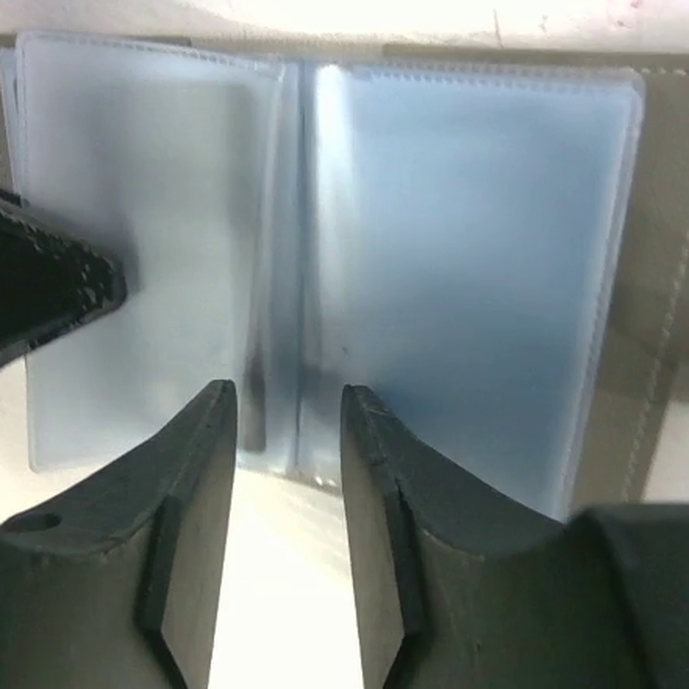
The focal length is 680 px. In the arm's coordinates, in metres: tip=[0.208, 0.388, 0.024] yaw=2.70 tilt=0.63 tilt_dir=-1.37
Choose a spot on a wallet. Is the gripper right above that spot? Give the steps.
Wallet: at (399, 219)
Where the gripper would land: (297, 383)
Gap right in the image ~ 0.021 m
Gap up in the image ~ 0.040 m
Image right, in the arm's axes = (cos(yaw), sin(yaw)) = (cos(2.70), sin(2.70)) = (-0.904, 0.427)
Image up, in the arm's axes = (-sin(yaw), cos(yaw)) = (-0.427, -0.904)
Move = gap right * image right + gap up * image up = 0.021 * (-0.904, 0.427) + 0.040 * (-0.427, -0.904) = (-0.036, -0.027) m
Goal = tip + move = (0.208, 0.388) + (-0.036, -0.027) = (0.172, 0.361) m
Length of the move = sqrt((-0.036)**2 + (-0.027)**2) = 0.045 m
Lined up (within 0.02 m)? 0.045 >= 0.02, so no
